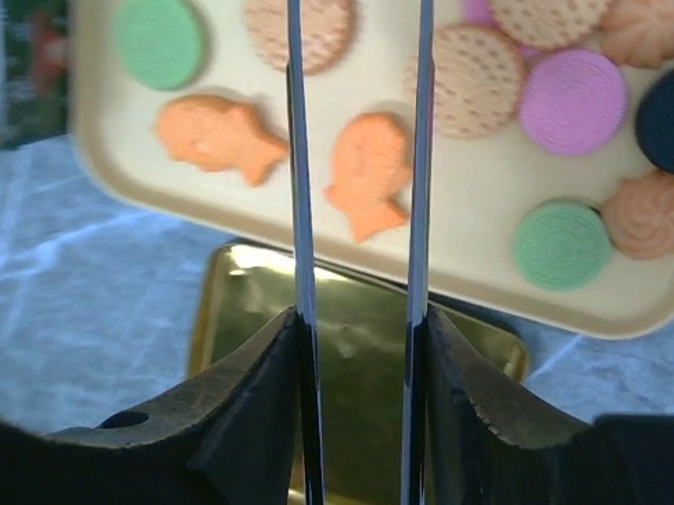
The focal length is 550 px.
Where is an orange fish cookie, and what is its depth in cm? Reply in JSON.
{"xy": [369, 171], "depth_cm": 24.6}
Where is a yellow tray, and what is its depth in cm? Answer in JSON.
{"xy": [490, 179], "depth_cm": 25.3}
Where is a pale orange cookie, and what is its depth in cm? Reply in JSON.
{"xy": [480, 67], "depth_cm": 22.0}
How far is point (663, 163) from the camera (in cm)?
22.7
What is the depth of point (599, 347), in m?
0.279
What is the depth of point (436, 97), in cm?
23.2
